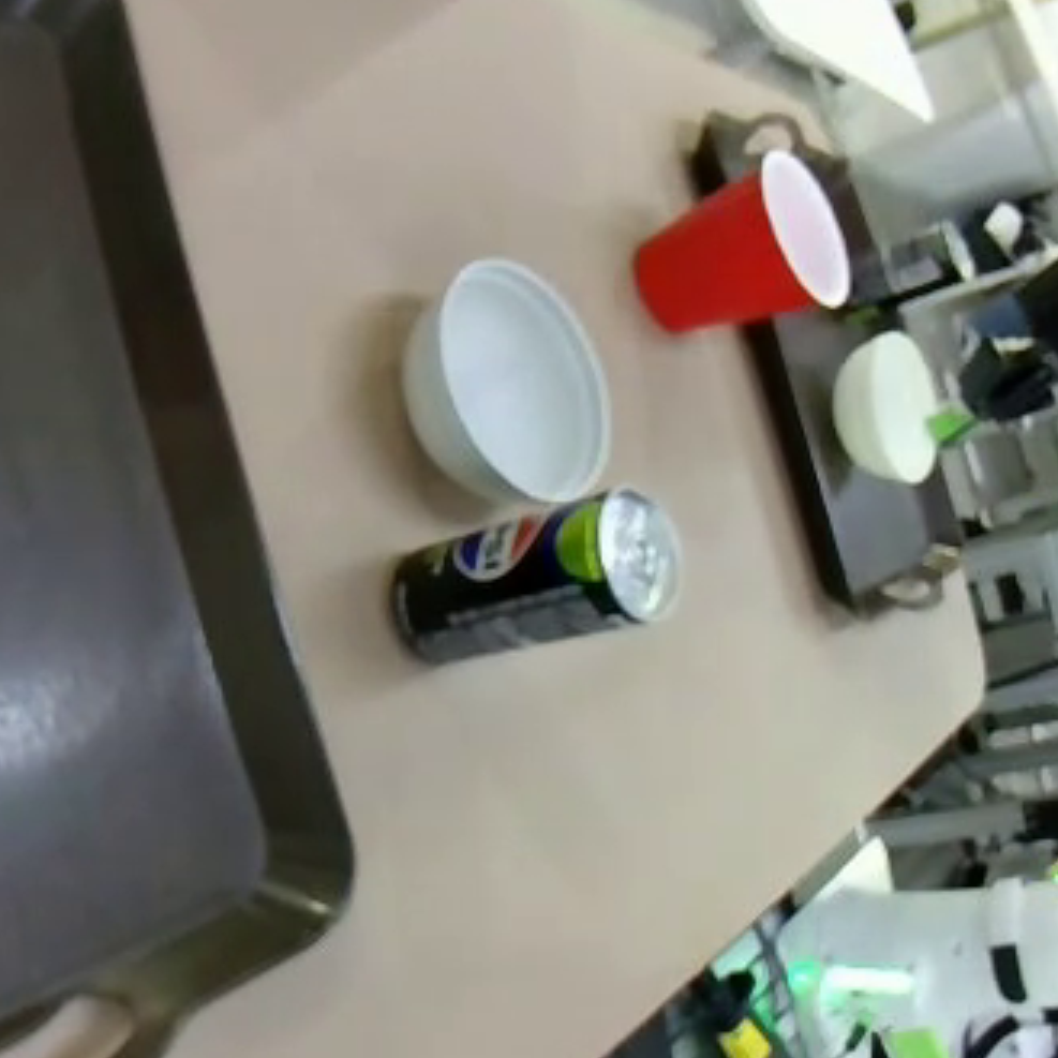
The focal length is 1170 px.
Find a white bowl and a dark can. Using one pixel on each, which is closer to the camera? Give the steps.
White bowl: pixel (506, 397), depth ≈ 57.0 cm
Dark can: pixel (586, 570), depth ≈ 44.0 cm
Compare the depths: 44.0 < 57.0
Closer: dark can
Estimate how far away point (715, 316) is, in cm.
74.0
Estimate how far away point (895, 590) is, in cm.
93.4
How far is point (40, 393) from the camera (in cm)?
39.7
